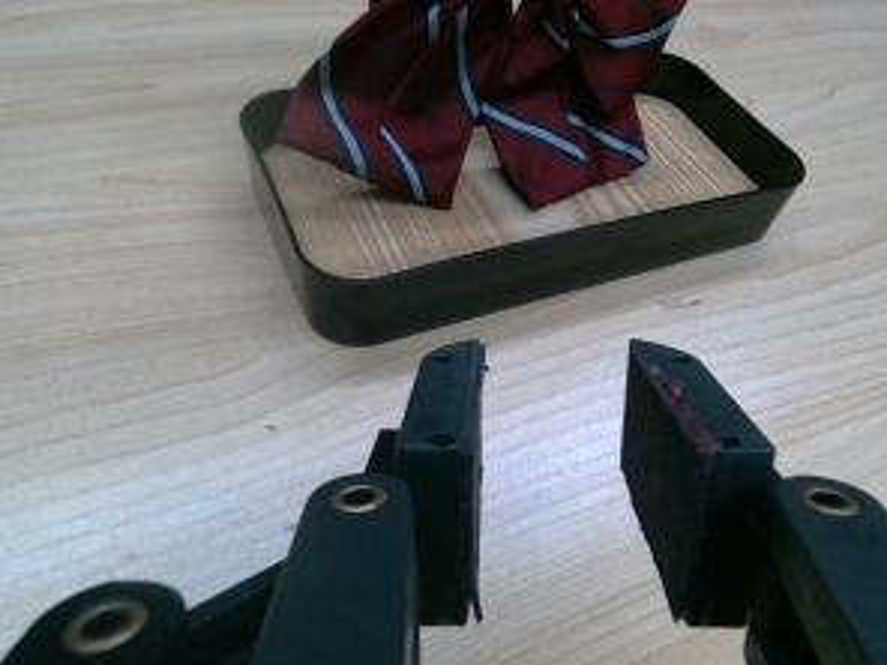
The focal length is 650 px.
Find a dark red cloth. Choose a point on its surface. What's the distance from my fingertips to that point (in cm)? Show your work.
Where the fingertips would meet: at (547, 403), depth ≈ 11.4 cm
Dark red cloth: at (442, 67), depth ≈ 22.0 cm
Forward = object depth − fingertip depth = 22.0 − 11.4 = 10.6 cm
Right of the fingertips ≈ -2.7 cm
Down from the fingertips ≈ -10.7 cm
Straight-line distance = √(forward² + right² + down²) = √(10.6² + (-2.7)² + (-10.7)²) = 15.3 cm
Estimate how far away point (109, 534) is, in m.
0.159
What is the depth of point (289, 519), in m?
0.168
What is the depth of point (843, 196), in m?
0.300
